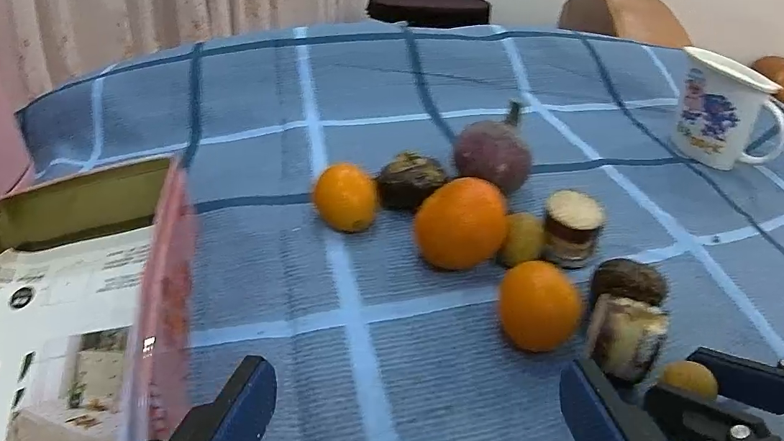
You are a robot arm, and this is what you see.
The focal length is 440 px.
In the wrist camera image, does the mug seen at (724, 94) need to be moved right or left to be at the large orange seen at (460, 224)?
[a] left
[b] right
=> a
Which way in the image, up or down, should the robot move the mug seen at (724, 94) to put it at the large orange seen at (460, 224)?
[a] down
[b] up
=> a
Is the 2 cm opening of the gripper too small for the large orange seen at (460, 224)?
[a] No
[b] Yes
=> b
In camera depth, does carrying the mug seen at (724, 94) to the large orange seen at (460, 224) take it farther from the lens or closer to the lens?
[a] farther
[b] closer
=> b
